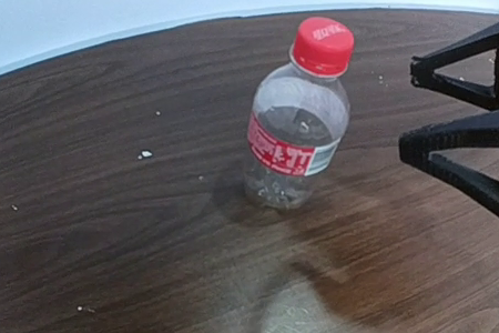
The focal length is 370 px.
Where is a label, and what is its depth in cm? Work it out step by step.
Location: (291, 160)
Opposite edges: (247, 137), (328, 163)
Size in the image = sqrt((328 - 247)^2 + (163 - 137)^2) = 85 px
Physical size: about 5.6 cm
Distance = focal length * physical size / size in the image = 370 * 5.6 / 85 = 24.4 cm
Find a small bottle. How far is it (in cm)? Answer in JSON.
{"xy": [301, 104], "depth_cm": 20.4}
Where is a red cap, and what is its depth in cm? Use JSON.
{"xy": [323, 49], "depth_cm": 17.2}
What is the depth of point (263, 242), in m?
0.29
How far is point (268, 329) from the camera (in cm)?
26.2
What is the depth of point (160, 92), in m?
0.34
